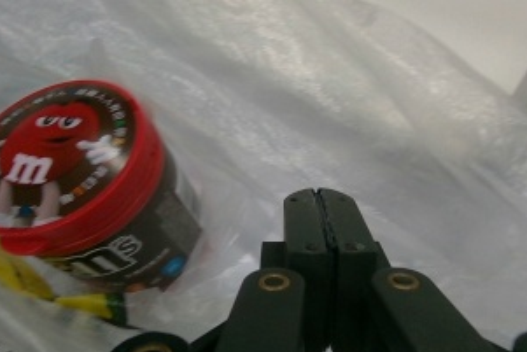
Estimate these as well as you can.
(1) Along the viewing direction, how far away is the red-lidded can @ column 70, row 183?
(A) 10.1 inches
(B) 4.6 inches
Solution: B
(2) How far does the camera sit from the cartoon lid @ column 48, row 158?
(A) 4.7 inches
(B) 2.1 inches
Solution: A
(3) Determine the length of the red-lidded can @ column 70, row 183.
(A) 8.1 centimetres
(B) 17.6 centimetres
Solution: A
